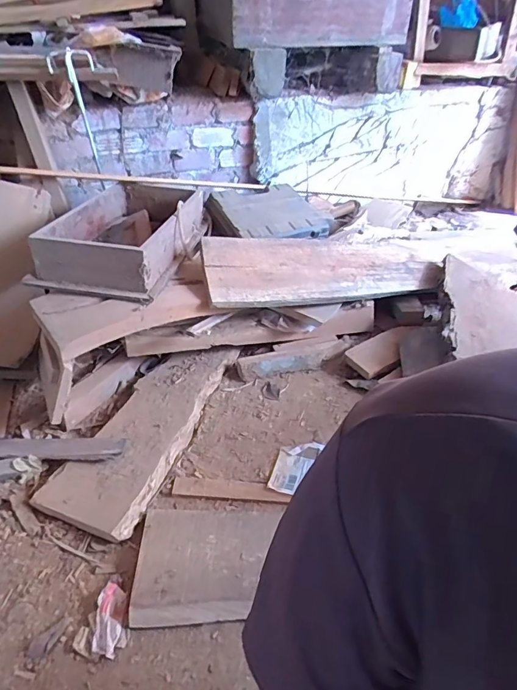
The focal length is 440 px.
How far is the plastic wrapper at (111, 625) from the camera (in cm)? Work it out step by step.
Edges: (117, 583), (106, 658)
Physical size ≈ 12.8 cm
Apparent size = sqrt((117 - 106)^2 + (658 - 583)^2) = 76 px
Distance from the camera = focal length * physical size / apparent size = 440 * 12.8 / 76 = 74.1 cm
